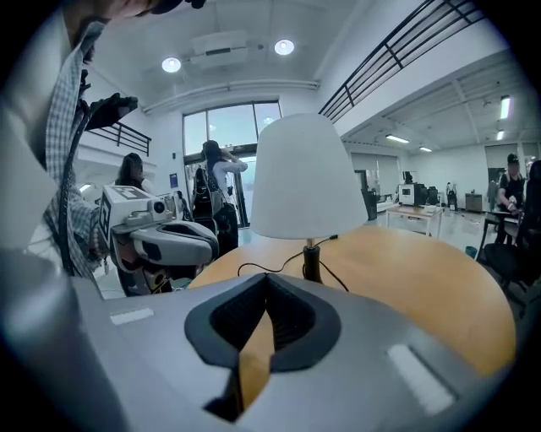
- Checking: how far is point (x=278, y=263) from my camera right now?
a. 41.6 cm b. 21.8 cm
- a
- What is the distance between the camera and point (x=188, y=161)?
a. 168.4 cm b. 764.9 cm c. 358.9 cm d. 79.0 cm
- c
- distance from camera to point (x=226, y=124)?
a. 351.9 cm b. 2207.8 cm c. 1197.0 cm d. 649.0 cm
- a
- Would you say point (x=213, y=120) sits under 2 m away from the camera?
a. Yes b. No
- b
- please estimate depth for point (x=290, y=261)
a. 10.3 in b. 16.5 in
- b
